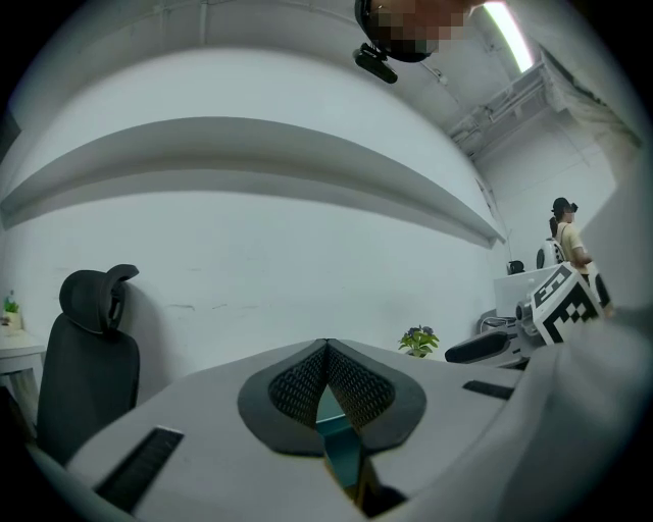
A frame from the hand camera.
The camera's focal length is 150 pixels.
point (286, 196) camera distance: 19 inches
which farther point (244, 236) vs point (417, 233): point (417, 233)
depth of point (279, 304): 16 inches
